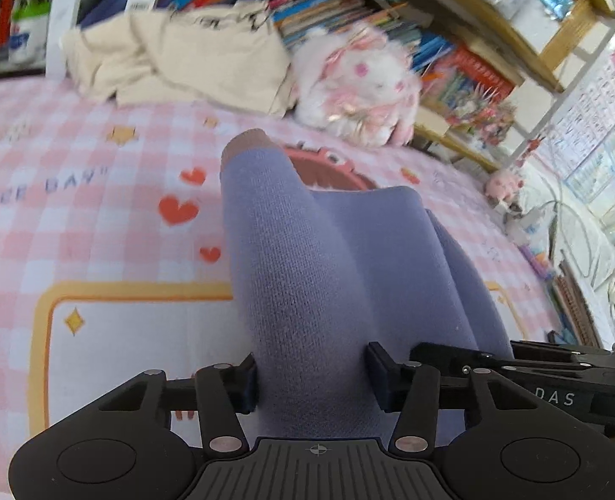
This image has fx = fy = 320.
- What's the 3D distance the spot at pixel (x=149, y=308) to the spot at pixel (x=519, y=408)? Give it in inches. A rough figure will do. Format: JSON
- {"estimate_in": 8}
- Tell me how far it is between the spot at pixel (x=489, y=454) and the spot at pixel (x=550, y=294). Give it in inches. A rough figure will do. Format: JSON
- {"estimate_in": 24}
- Estimate the extra distance from the camera to the spot at pixel (x=149, y=308) compared with the spot at pixel (x=519, y=408). Give it in inches. A rough figure will do. Format: JSON
- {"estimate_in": 5}
- Could you check if the spot at pixel (x=450, y=252) is closer to the camera than 12 inches? Format: JSON
- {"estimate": true}
